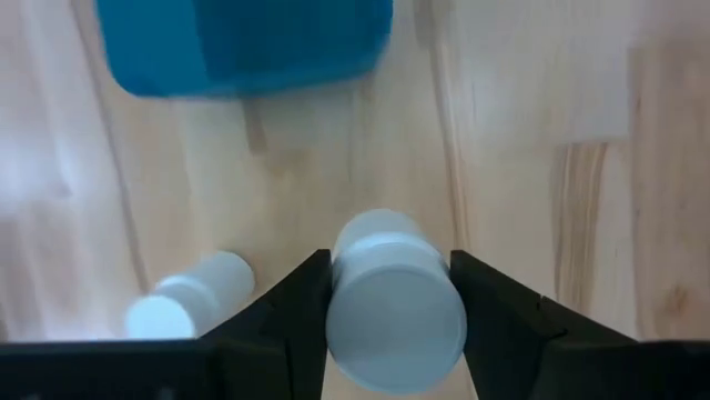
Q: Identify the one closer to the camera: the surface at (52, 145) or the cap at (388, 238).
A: Should be the cap at (388, 238).
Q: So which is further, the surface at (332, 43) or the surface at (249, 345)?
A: The surface at (332, 43) is deeper.
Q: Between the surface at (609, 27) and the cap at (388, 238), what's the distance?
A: They're about 18.7 centimetres apart.
